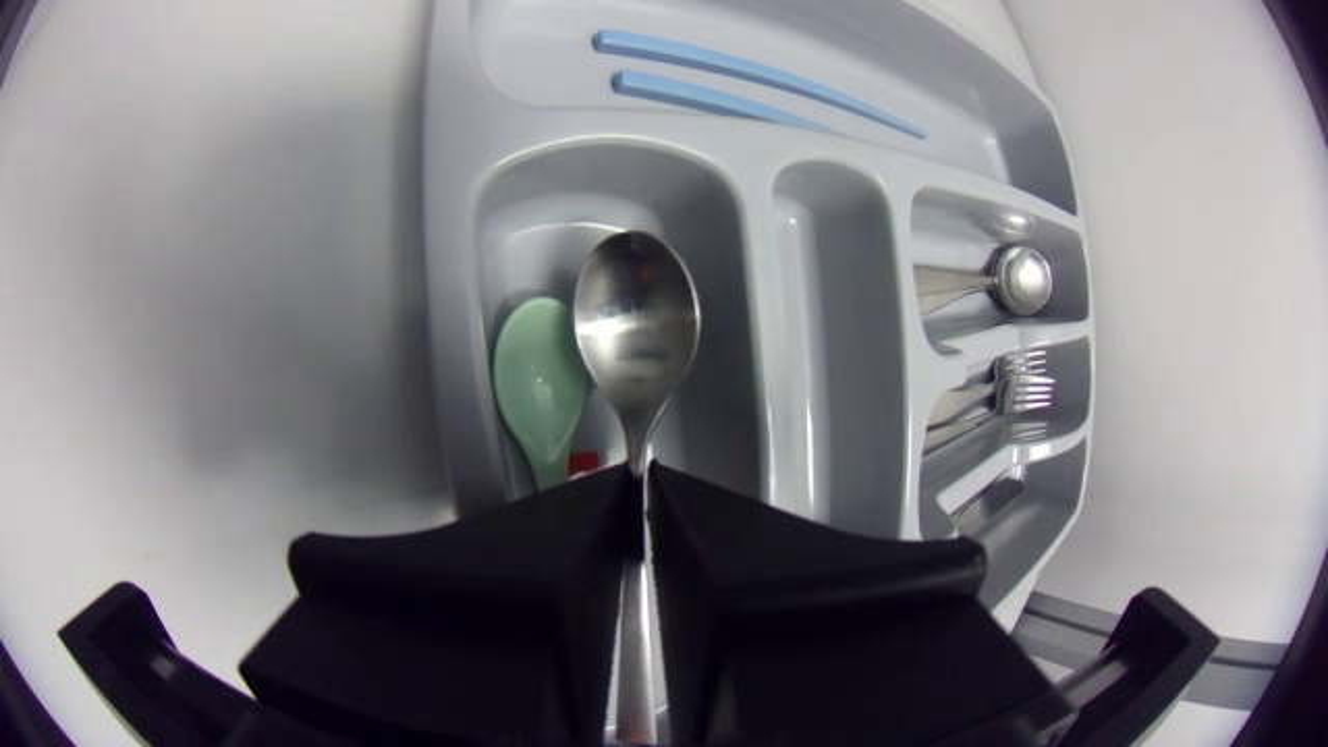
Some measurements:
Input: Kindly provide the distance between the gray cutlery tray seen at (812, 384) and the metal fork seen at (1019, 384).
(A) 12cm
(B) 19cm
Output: (B) 19cm
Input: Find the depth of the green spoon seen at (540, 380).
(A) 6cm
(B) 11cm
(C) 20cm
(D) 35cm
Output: (B) 11cm
